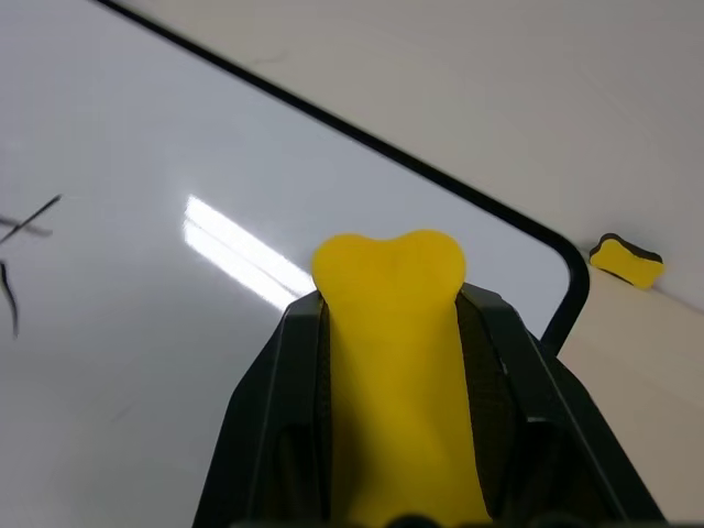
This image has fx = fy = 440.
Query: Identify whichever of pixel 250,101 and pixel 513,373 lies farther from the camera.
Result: pixel 250,101
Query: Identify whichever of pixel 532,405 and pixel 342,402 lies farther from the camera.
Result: pixel 342,402
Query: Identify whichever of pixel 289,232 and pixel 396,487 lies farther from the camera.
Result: pixel 289,232
